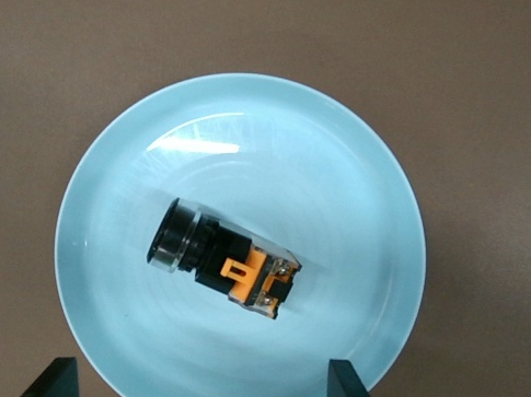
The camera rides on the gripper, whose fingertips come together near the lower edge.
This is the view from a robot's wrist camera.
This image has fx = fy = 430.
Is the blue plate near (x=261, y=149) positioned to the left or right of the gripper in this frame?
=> right
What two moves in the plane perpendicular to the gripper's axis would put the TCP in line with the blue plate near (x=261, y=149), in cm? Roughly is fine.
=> right 3; up 9
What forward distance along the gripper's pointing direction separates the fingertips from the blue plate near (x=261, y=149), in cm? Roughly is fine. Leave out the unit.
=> 6
